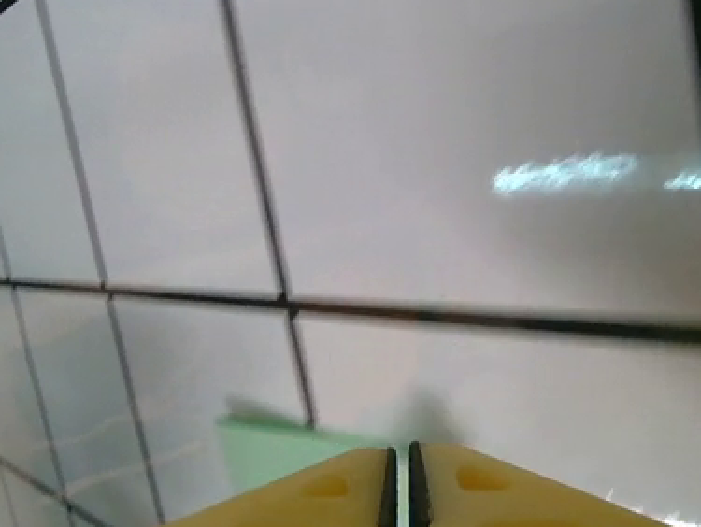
**Which is nearer in depth, the surface at (x=696, y=193) or the surface at (x=266, y=341)? Answer in a sentence.**
Between the surface at (x=266, y=341) and the surface at (x=696, y=193), the nearer to the camera turns out to be the surface at (x=696, y=193).

**Compare the depth of the surface at (x=539, y=484) and the surface at (x=329, y=305). Which is farther? Answer in a sentence.**
Of the surface at (x=539, y=484) and the surface at (x=329, y=305), the more remote from the camera is the surface at (x=329, y=305).

**I want to know how far the surface at (x=262, y=503) is from the camera. Give it in metres. Answer in a sentence.**
The camera is separated from the surface at (x=262, y=503) by 0.076 meters.

**how far away is the surface at (x=681, y=374) from the surface at (x=329, y=305)
Give it in metres. Answer in a sentence.**
From the surface at (x=329, y=305) to the surface at (x=681, y=374) it is 0.075 meters.

**For the log: distance between the surface at (x=266, y=341) and the surface at (x=387, y=438) (metres)? Answer in a sentence.**
The real-world distance between the surface at (x=266, y=341) and the surface at (x=387, y=438) is approximately 0.041 meters.

